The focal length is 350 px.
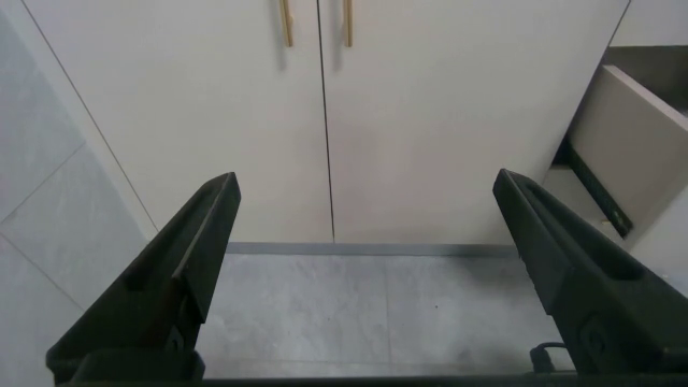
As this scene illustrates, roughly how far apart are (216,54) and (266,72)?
7.5 centimetres

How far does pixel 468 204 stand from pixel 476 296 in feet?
0.826

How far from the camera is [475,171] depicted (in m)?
0.665

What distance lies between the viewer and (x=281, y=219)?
771 millimetres

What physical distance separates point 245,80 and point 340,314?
542mm

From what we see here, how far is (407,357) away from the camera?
0.738m

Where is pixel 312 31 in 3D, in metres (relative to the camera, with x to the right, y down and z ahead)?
(-0.045, -0.237, 0.493)

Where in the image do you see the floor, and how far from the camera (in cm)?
(355,312), 81.0 cm

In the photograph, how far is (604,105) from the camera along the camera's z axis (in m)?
0.528

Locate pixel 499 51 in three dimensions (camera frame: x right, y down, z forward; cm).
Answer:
(22.5, -21.6, 50.6)

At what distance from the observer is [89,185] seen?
637mm

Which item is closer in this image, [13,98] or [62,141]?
[13,98]

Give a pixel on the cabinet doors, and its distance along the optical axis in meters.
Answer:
[431, 118], 0.587 meters

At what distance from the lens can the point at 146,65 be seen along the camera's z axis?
20.79 inches

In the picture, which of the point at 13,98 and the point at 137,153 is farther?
the point at 137,153

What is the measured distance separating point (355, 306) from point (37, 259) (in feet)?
1.970

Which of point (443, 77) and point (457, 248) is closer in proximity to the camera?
point (443, 77)

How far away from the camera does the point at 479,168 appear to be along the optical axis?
2.159 feet

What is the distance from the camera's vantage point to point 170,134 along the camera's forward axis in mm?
614
